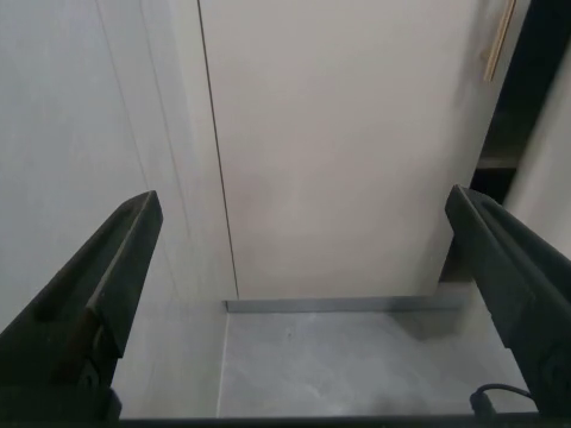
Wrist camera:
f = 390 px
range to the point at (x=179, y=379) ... 0.455 meters
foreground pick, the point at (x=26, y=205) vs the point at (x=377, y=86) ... the point at (x=26, y=205)
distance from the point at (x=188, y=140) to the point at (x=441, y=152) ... 0.377 meters
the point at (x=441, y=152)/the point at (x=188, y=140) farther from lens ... the point at (x=441, y=152)
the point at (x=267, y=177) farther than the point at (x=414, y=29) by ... 0.121 meters
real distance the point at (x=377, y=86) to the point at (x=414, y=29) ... 0.079 meters
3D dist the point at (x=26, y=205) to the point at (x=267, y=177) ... 0.433 meters
